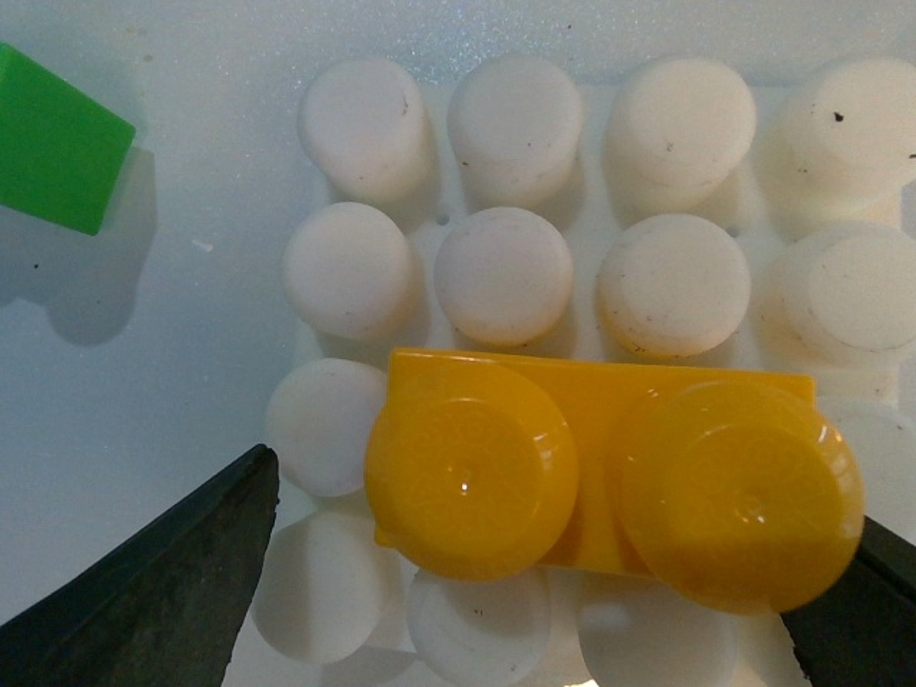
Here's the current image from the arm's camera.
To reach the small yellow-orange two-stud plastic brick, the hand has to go right.
